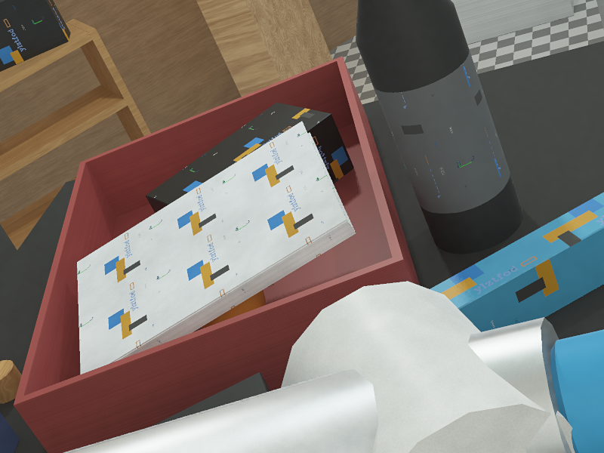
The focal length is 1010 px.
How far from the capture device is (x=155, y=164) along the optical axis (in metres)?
1.08

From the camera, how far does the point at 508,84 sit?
101.1 cm

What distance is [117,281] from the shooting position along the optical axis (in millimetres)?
831

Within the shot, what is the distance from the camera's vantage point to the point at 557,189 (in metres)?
0.82

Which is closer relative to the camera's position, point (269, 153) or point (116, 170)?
point (269, 153)

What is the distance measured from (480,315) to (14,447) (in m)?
0.40

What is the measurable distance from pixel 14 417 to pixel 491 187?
0.44 metres

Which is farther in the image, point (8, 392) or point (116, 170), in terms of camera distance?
point (116, 170)

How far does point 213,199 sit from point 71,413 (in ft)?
0.70

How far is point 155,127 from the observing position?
363.5 centimetres

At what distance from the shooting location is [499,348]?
0.46m

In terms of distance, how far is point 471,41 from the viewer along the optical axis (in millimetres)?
3414

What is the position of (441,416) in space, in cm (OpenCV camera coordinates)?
(5.8, 7.9, 41.8)

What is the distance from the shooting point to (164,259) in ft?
2.68

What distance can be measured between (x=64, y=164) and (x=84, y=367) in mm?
2849

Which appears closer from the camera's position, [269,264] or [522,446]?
[522,446]

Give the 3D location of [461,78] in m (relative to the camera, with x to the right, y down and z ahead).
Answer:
(0.116, -0.107, 0.731)
